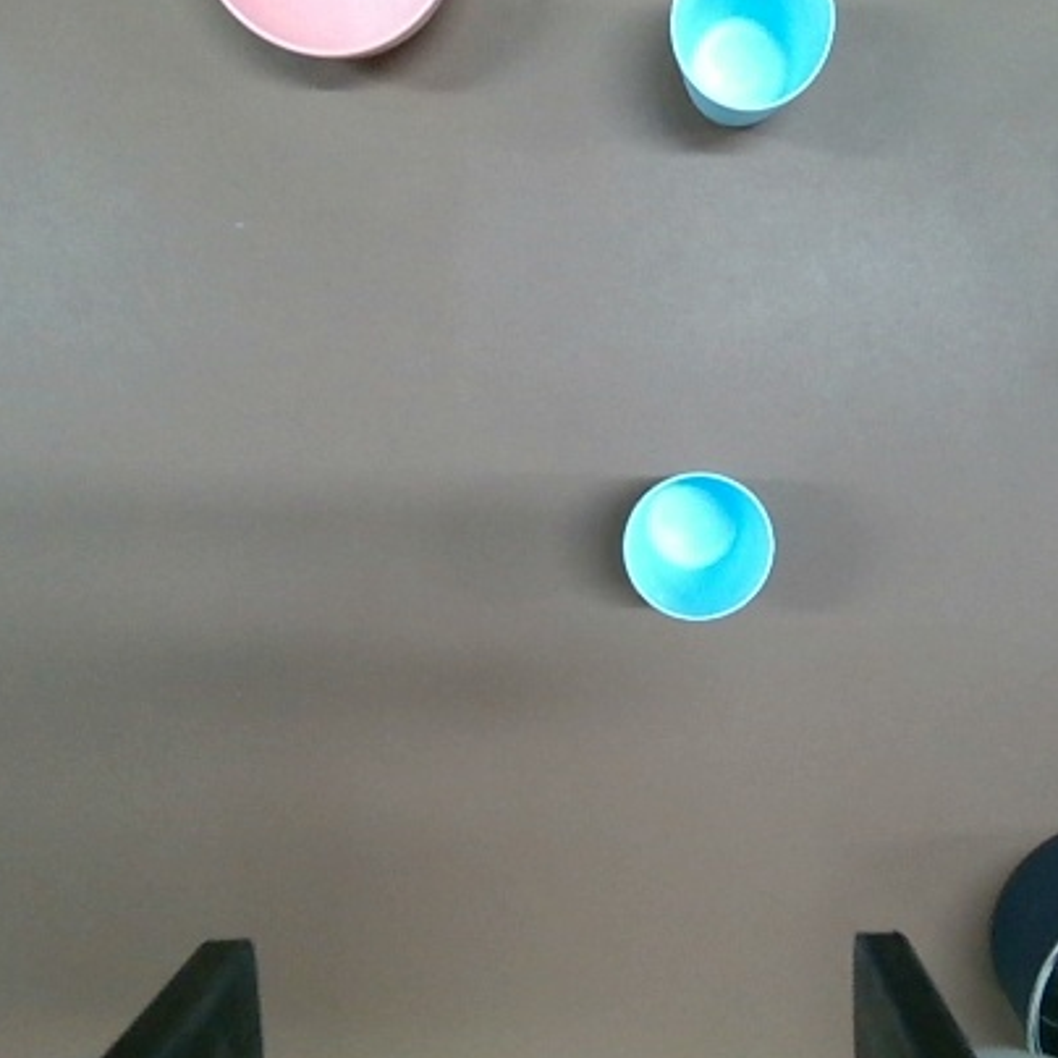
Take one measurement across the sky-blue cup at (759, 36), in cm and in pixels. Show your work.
Real size ≈ 8.0 cm
Endpoints: (671, 36), (831, 36)
Size in the image = 831 - 671 = 160 px
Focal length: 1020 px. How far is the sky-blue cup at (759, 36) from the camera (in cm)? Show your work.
Distance = focal length × real size / size in the image = 1020 × 8.0 / 160 = 51.0 cm
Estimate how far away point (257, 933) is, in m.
0.66
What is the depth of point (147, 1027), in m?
0.12
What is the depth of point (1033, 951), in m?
0.58
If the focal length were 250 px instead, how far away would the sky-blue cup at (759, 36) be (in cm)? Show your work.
Distance = focal length × real size / size in the image = 250 × 8.0 / 160 = 12.5 cm
